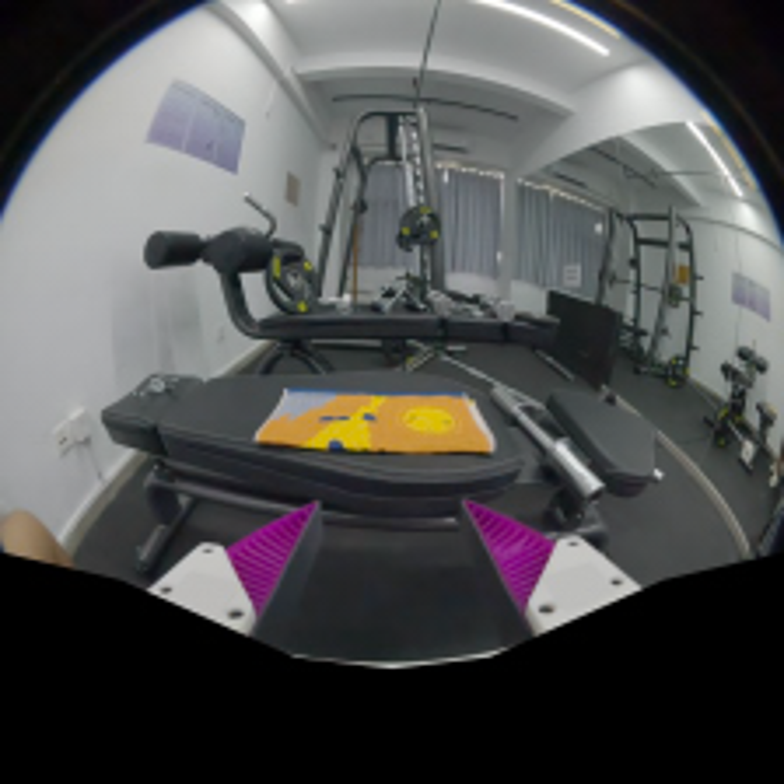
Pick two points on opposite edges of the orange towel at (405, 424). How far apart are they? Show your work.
Actual span ≈ 36.7 cm
Endpoints: (268, 421), (484, 426)
Span in the image = √((484 − 268)² + (426 − 421)²) = 216 px
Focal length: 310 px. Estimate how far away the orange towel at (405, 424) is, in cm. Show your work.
Distance = focal length × actual span ÷ span in the image = 310 × 36.7 ÷ 216 = 52.7 cm
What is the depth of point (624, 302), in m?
4.267
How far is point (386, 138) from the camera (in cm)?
243.8
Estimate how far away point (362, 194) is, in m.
3.216
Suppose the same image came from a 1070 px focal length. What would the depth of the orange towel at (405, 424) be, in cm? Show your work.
Distance = focal length × actual span ÷ span in the image = 1070 × 36.7 ÷ 216 = 181.8 cm
